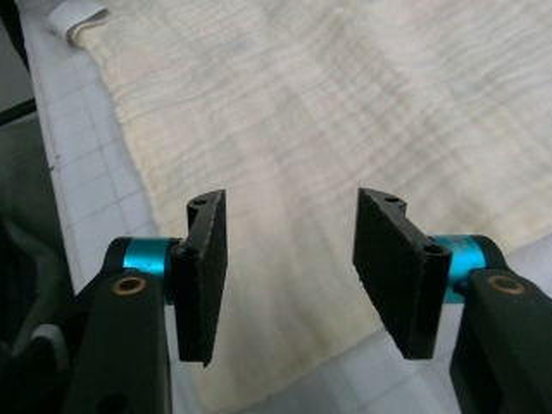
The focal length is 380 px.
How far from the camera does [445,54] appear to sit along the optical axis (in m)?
0.19

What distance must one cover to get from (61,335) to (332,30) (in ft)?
0.67

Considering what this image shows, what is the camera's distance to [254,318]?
12.7 centimetres

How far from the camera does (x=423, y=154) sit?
15.6cm

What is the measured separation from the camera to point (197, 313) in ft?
0.23

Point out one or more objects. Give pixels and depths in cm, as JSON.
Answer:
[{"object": "white tag", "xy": [78, 18], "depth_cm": 26.2}]

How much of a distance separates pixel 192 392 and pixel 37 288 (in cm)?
19.5

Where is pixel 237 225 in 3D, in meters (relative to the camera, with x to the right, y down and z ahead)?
(-0.016, 0.007, 0.148)

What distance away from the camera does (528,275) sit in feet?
0.41

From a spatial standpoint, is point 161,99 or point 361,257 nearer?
point 361,257

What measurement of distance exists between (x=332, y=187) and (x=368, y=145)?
0.03 meters

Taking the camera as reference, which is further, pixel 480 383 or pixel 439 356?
pixel 439 356

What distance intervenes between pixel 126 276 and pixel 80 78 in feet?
0.67

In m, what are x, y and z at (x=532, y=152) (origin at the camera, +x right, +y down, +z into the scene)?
(0.098, -0.021, 0.149)

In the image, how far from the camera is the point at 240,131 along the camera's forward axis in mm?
177

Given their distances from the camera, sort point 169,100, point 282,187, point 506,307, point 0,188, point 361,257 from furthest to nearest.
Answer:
point 0,188
point 169,100
point 282,187
point 361,257
point 506,307

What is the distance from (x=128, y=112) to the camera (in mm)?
198

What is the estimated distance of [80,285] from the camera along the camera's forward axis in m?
0.14
